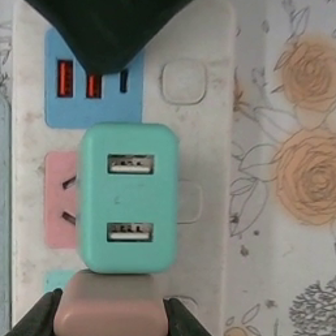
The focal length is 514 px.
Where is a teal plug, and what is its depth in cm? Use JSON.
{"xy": [128, 198], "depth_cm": 13.5}
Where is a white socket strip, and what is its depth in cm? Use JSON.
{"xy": [211, 113], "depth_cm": 18.0}
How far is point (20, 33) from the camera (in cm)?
17.4
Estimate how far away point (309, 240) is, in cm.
21.8
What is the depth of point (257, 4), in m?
0.207
